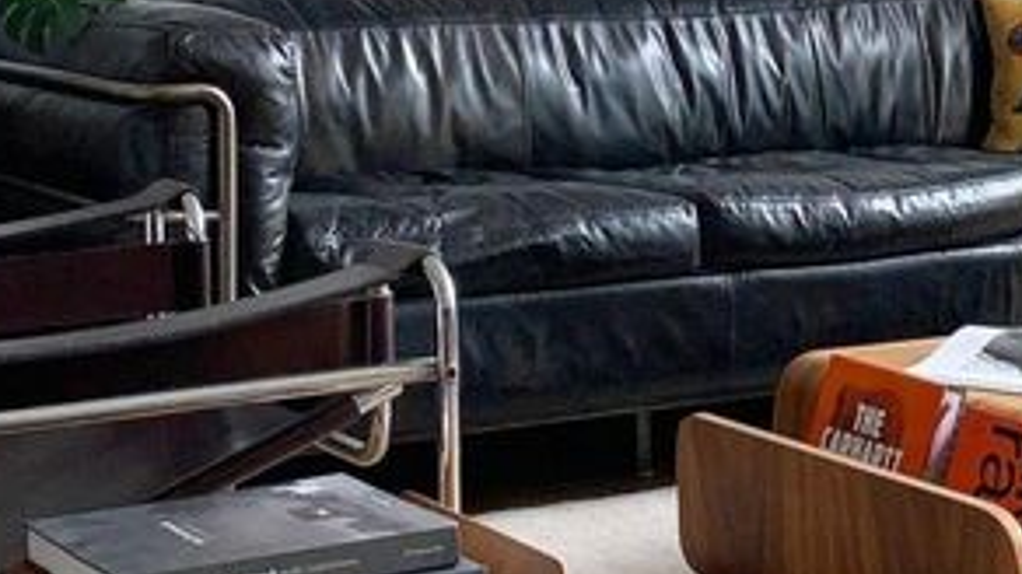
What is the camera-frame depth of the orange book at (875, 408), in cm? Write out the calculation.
Opposite edges: (814, 395), (951, 436)
True size parallel to the image plane: about 18.3 cm
Size in pixels = sqrt((951 - 814)^2 + (436 - 395)^2) = 143 px
Focal length: about 2650 px
Distance from the camera = focal length * true size / size in pixels = 2650 * 18.3 / 143 = 339.1 cm
